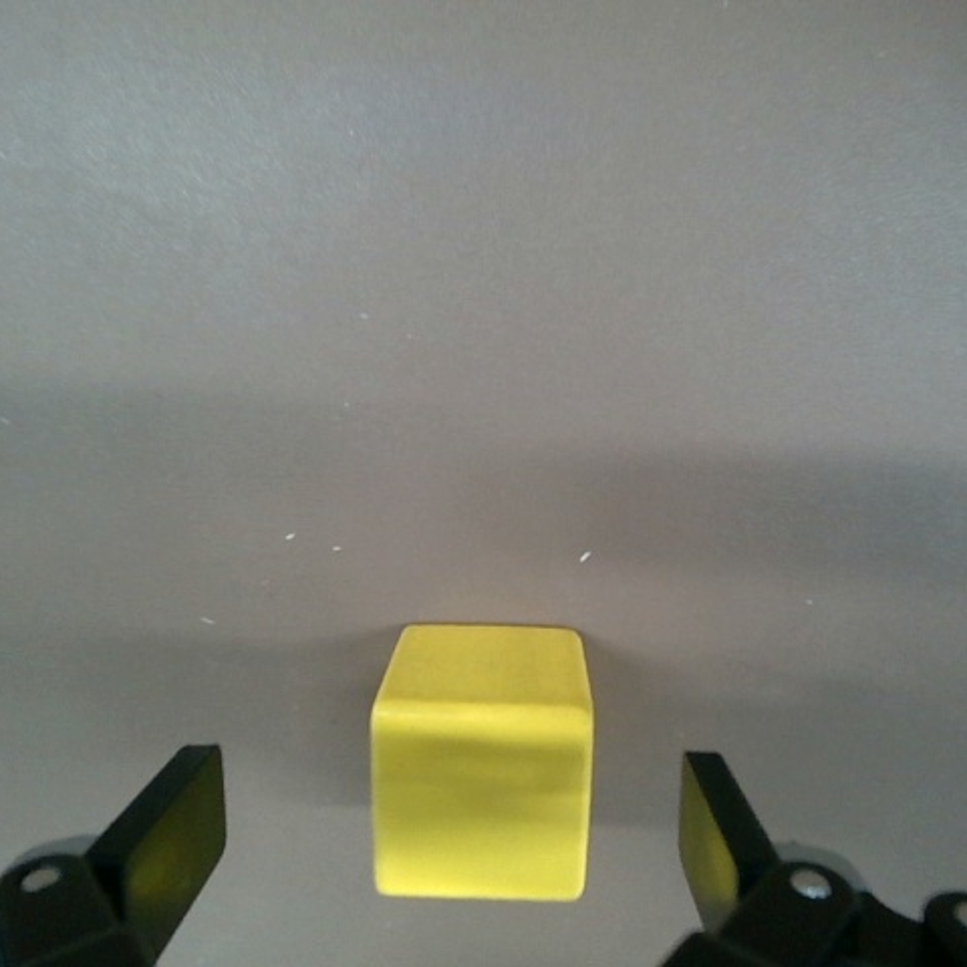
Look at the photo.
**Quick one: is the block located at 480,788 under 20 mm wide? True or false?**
false

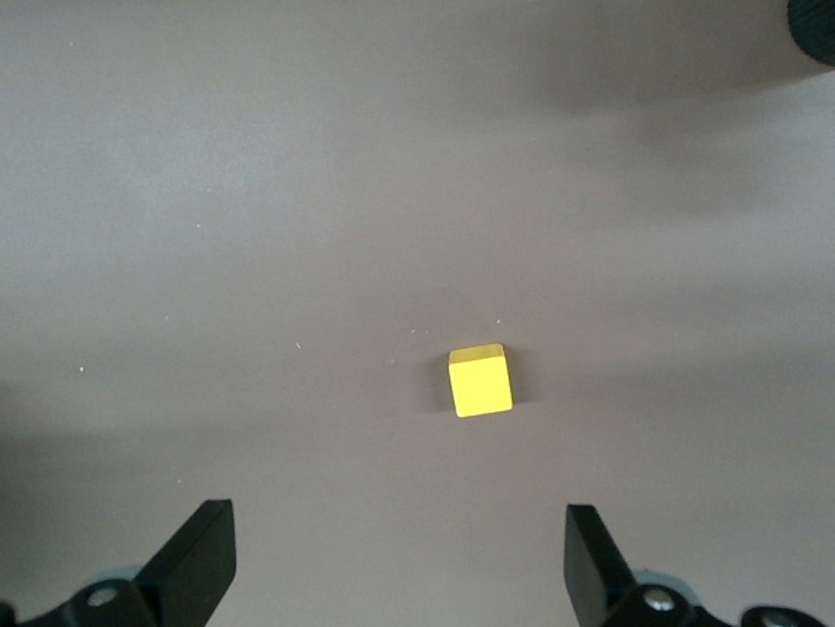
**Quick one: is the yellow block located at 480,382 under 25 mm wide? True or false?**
false

